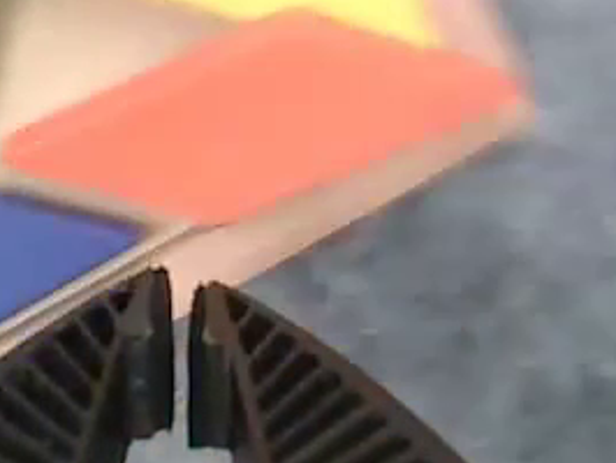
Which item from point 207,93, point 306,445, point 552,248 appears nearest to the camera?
point 306,445

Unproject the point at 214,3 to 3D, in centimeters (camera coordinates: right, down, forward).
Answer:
(-1.4, -3.3, 14.9)

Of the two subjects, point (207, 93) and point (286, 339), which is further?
point (207, 93)

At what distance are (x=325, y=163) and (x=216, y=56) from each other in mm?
23

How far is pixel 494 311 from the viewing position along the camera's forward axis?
17.9 cm

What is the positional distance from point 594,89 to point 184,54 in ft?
0.226

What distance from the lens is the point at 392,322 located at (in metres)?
0.177

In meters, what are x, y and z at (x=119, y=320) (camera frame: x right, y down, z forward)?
(-0.021, 0.010, 0.114)

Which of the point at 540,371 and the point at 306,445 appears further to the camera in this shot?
the point at 540,371

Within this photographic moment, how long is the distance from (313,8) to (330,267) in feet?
0.147

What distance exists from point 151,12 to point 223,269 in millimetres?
41

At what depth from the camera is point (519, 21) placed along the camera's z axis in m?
0.167

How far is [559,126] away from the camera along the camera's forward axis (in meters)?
0.172

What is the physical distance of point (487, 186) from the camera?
17.3 centimetres

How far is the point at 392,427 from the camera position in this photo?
0.102 meters

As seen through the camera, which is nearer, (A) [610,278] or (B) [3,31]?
(B) [3,31]

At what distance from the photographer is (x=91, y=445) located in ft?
0.326

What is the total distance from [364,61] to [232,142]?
22 millimetres

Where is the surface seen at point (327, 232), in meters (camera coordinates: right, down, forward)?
(0.003, 0.000, 0.162)

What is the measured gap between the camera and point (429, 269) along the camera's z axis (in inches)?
6.91

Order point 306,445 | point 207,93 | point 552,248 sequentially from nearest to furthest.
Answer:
point 306,445 → point 207,93 → point 552,248

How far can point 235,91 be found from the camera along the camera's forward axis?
0.145 metres

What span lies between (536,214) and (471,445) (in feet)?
0.136
